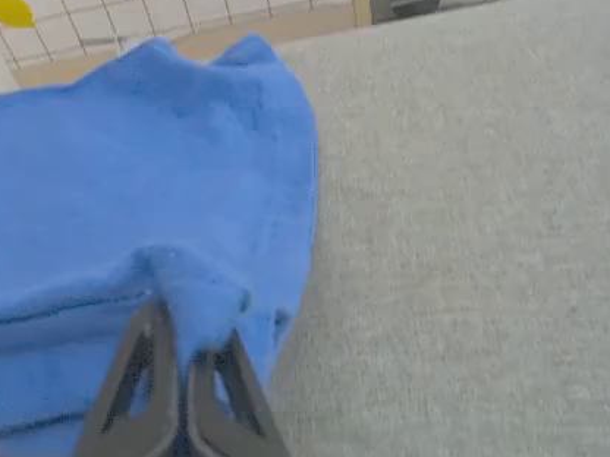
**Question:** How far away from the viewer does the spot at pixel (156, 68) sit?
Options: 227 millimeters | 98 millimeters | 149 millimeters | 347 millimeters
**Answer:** 347 millimeters

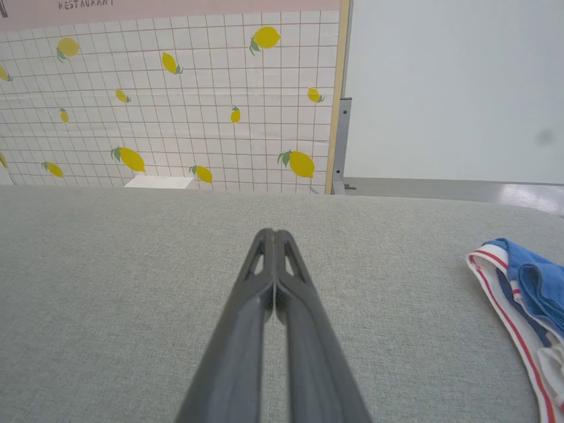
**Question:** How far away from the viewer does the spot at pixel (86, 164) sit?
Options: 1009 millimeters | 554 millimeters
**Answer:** 1009 millimeters

